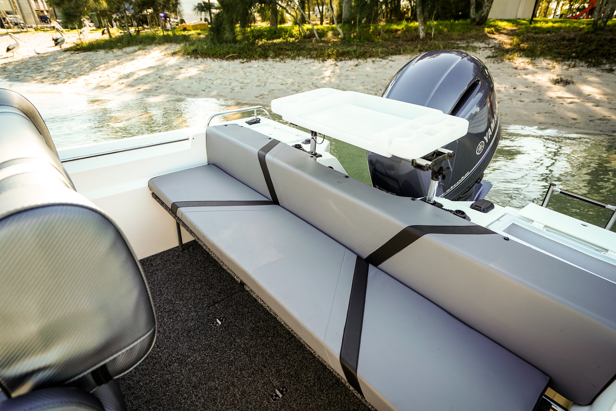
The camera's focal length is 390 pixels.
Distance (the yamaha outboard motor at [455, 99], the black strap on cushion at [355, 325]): 0.98 m
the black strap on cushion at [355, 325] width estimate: 0.05 m
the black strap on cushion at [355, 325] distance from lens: 1.11 m
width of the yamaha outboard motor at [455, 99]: 0.51 m
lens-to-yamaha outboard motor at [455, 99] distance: 1.54 m
